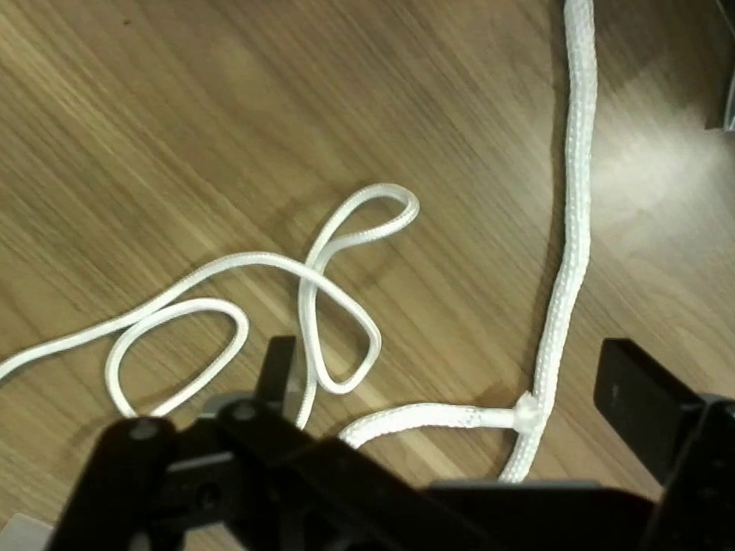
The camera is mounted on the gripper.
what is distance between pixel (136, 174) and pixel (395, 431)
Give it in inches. 8.5 in
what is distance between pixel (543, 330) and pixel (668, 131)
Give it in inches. 5.3 in
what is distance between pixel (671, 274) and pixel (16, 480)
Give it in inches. 16.5 in
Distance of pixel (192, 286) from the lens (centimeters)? 30.8 cm
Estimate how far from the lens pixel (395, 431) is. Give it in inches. 14.1 in
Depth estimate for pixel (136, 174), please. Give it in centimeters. 28.6 cm
